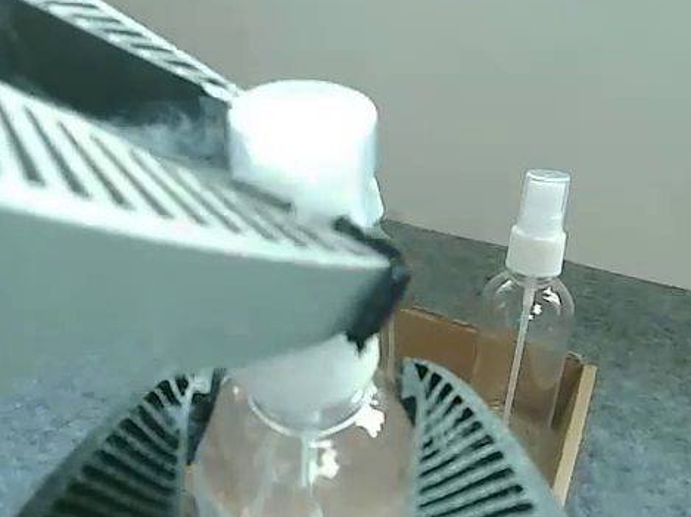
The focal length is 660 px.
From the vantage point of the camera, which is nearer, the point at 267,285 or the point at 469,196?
the point at 267,285

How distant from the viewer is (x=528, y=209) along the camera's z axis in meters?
0.273

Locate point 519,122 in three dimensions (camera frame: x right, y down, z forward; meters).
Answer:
(0.120, -0.094, 0.458)

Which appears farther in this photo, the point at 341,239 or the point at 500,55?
the point at 500,55

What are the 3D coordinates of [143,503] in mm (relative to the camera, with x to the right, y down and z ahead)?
(-27, 32, 89)

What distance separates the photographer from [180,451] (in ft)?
0.326

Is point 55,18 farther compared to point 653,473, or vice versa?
point 653,473

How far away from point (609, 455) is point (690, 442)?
0.147 ft

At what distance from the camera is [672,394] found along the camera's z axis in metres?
0.371

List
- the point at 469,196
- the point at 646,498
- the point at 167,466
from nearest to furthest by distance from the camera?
1. the point at 167,466
2. the point at 646,498
3. the point at 469,196

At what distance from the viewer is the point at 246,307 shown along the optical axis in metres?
0.073

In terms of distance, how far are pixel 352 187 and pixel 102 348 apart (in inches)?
1.50

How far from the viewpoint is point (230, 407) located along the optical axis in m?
0.111

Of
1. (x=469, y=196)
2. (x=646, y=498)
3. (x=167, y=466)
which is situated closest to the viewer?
(x=167, y=466)

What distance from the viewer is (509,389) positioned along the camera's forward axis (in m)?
0.316

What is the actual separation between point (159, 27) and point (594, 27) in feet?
1.119

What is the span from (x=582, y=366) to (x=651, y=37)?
21.0cm

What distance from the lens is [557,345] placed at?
29.7cm

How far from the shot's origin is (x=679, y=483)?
31.8 centimetres

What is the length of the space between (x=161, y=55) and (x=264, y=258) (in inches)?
1.62

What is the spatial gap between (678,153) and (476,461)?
0.393 metres

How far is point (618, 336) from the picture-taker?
0.414 m

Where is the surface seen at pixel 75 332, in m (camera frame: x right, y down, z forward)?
(-0.025, 0.007, 0.061)
